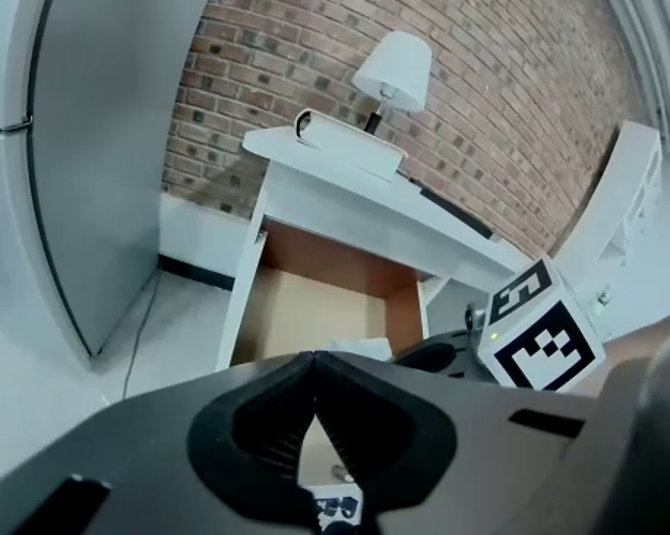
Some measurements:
Measure how much further back the surface at [480, 205] is relative to the surface at [158, 288]. Report lengths in cm. Use a full sentence.

The surface at [480, 205] is more remote from the camera than the surface at [158, 288] by 18.8 centimeters.

is the open drawer located at [326, 309] further away than 99 centimeters from cam

no

Please report the distance between the lens and the surface at [283, 313]. Report lengths in cm. Use a full sentence.

In camera coordinates, the surface at [283, 313] has a depth of 35.8 centimeters.

Distance from the open drawer located at [326, 309] to the surface at [113, 231]? Report lengths in cm. Use a full sentence.

Measured point to point, the surface at [113, 231] and the open drawer located at [326, 309] are 59.5 centimeters apart.

what depth is the surface at [208, 266] at
Report lengths in cm. Use a full sentence.

The surface at [208, 266] lies at roughly 86.1 centimeters from the camera.

